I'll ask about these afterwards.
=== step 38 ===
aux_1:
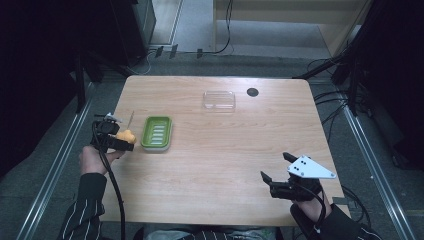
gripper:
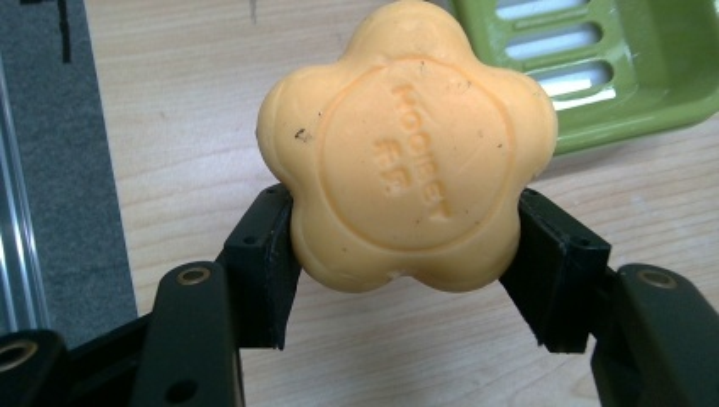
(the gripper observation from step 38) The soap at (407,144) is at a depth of 6.6 cm.
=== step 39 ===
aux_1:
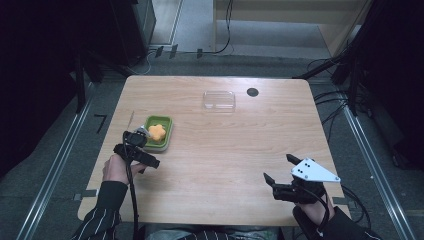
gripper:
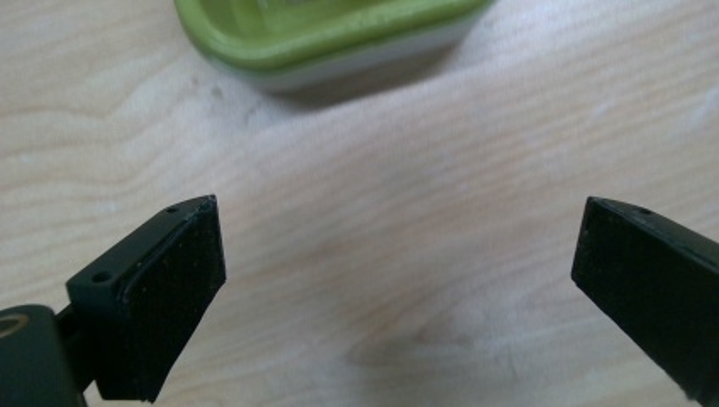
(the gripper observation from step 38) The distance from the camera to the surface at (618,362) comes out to 6.5 cm.
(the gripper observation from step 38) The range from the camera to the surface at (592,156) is 15.8 cm.
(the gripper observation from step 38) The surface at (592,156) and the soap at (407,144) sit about 13.0 cm from each other.
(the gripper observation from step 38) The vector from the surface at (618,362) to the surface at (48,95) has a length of 110.2 cm.
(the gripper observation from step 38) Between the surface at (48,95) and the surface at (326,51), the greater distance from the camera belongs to the surface at (48,95).
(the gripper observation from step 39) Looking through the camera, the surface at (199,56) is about 12.9 cm away.
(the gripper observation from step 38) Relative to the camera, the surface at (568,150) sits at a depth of 12.4 cm.
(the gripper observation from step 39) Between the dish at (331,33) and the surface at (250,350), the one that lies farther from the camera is the surface at (250,350).
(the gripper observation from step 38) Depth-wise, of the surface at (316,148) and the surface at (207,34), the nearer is the surface at (316,148).
